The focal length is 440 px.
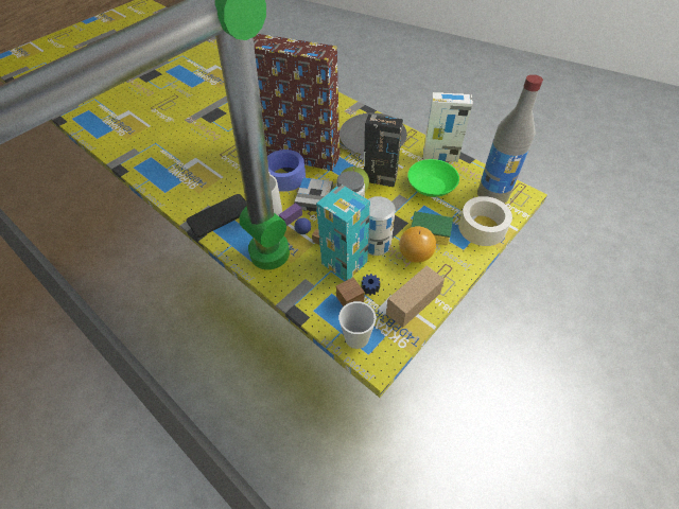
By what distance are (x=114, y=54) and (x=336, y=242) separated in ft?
1.531

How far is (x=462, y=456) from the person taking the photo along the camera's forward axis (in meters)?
1.490

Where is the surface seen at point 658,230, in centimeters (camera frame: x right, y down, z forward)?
(149.8, -11.2, 206.5)

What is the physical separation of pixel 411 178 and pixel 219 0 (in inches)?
24.97

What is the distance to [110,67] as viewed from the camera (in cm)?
50.1

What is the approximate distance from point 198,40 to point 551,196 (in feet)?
6.809

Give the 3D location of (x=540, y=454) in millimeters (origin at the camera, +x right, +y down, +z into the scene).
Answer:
(681, 678, 1489)

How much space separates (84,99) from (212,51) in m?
1.122

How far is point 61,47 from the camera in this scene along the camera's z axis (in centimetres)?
153.6

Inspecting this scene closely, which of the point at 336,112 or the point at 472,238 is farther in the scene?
the point at 336,112

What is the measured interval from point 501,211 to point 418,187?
0.675ft

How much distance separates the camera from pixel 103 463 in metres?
1.501

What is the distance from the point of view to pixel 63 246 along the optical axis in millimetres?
2086

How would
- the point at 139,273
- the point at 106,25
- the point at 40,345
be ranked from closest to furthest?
the point at 106,25 → the point at 40,345 → the point at 139,273

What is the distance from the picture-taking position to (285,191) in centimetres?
108.0

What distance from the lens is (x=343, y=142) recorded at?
116.3 centimetres

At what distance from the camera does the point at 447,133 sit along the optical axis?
1065 millimetres

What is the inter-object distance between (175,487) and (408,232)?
1197 mm

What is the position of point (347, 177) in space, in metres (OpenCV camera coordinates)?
(0.017, -0.167, 0.952)

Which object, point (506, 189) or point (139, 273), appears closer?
point (506, 189)

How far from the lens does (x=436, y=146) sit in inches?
43.34

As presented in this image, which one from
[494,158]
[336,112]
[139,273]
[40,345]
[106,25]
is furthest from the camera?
[139,273]
